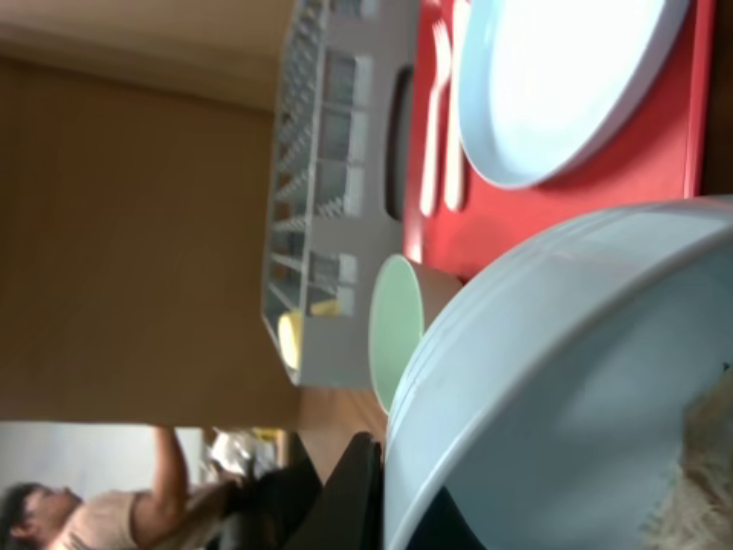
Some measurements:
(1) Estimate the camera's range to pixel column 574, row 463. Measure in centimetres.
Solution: Roughly 12.3 centimetres.
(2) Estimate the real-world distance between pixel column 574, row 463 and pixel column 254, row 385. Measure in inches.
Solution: Roughly 39.3 inches.
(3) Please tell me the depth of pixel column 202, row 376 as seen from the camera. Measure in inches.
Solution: Roughly 41.0 inches.
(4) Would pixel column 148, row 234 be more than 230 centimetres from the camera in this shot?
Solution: Nope.
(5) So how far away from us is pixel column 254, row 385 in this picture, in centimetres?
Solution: Roughly 106.0 centimetres.
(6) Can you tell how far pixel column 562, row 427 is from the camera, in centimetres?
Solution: Roughly 12.2 centimetres.
